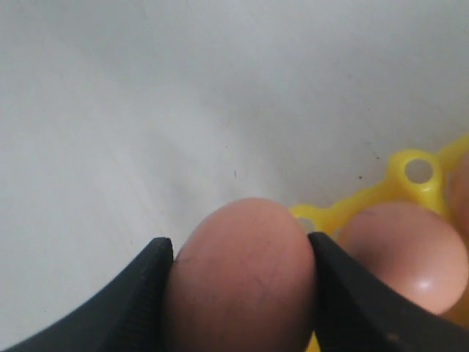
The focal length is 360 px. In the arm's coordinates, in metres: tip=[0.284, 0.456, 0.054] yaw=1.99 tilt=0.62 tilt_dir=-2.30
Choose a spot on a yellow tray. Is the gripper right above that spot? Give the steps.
Yellow tray: at (418, 192)
Going straight down, the gripper lands at: (238, 262)
Offset right in the image ≈ 0.061 m
Offset up in the image ≈ 0.024 m
Image right, in the arm's axes = (cos(yaw), sin(yaw)) = (cos(1.99), sin(1.99)) = (-0.407, 0.913)
Image up, in the arm's axes = (-sin(yaw), cos(yaw)) = (-0.913, -0.407)
Move = offset right × image right + offset up × image up = 0.061 × (-0.407, 0.913) + 0.024 × (-0.913, -0.407) = (-0.047, 0.046) m
Goal = tip + move = (0.284, 0.456) + (-0.047, 0.046) = (0.237, 0.502) m
Distance to move = √((-0.047)² + 0.046²) = 0.066 m
Lined up (within 0.02 m)? 0.066 ≥ 0.02, so no
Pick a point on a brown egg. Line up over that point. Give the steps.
Brown egg: at (242, 287)
Going straight down, the gripper lands at: (238, 262)
Offset right in the image ≈ 0.009 m
Offset up in the image ≈ -0.004 m
Image right, in the arm's axes = (cos(yaw), sin(yaw)) = (cos(1.99), sin(1.99)) = (-0.407, 0.913)
Image up, in the arm's axes = (-sin(yaw), cos(yaw)) = (-0.913, -0.407)
Move = offset right × image right + offset up × image up = 0.009 × (-0.407, 0.913) + (-0.004) × (-0.913, -0.407) = (0.000, 0.010) m
Goal = tip + move = (0.284, 0.456) + (0.000, 0.010) = (0.284, 0.466) m
Distance to move = √(0.000² + 0.010²) = 0.010 m
Lined up to begin with (within 0.02 m)? 0.010 < 0.02, so yes
